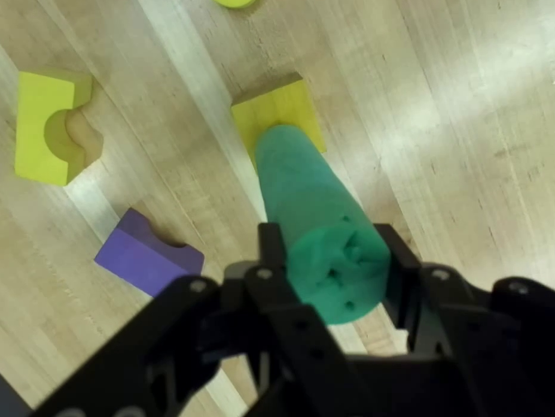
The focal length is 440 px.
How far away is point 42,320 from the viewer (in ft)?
1.306

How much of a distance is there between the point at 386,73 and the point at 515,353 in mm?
266

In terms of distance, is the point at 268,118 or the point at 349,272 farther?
the point at 268,118

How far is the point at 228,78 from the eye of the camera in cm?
32.1

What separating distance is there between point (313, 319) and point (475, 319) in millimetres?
36

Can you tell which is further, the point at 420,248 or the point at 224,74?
the point at 420,248

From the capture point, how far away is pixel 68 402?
77 millimetres

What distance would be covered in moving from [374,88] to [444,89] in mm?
51

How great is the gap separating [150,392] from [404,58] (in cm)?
29.9

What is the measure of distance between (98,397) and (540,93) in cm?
35.9

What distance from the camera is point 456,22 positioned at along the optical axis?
312mm

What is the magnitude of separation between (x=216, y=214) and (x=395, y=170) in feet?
0.485

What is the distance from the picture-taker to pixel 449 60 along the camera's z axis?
0.322m

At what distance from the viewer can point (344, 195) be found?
0.550 feet

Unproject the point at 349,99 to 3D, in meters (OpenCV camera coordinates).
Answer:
(0.053, -0.081, 0.330)

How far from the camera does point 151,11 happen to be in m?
0.302

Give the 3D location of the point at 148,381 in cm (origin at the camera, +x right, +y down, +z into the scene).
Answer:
(-2.5, 3.4, 8.5)

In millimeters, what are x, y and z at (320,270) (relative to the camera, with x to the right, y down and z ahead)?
(14, 20, 144)

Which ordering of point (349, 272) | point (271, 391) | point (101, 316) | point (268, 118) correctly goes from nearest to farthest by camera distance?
point (271, 391), point (349, 272), point (268, 118), point (101, 316)

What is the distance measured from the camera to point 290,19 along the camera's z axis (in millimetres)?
307

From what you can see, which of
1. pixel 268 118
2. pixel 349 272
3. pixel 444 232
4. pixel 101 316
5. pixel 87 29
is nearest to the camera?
pixel 349 272

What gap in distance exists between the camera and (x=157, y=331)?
98mm
